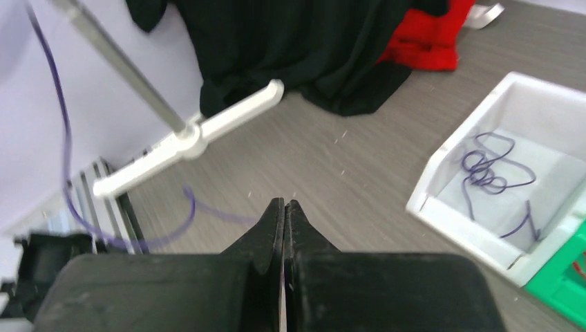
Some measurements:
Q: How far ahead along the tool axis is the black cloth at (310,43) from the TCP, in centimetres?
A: around 37.3 centimetres
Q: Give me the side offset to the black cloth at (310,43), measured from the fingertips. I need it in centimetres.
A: right 3.8 centimetres
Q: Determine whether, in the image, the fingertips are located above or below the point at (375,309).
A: above
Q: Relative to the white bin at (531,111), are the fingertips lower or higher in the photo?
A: lower
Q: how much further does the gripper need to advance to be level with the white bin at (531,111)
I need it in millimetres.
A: around 174 millimetres
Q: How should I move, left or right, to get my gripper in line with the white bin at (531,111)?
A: right
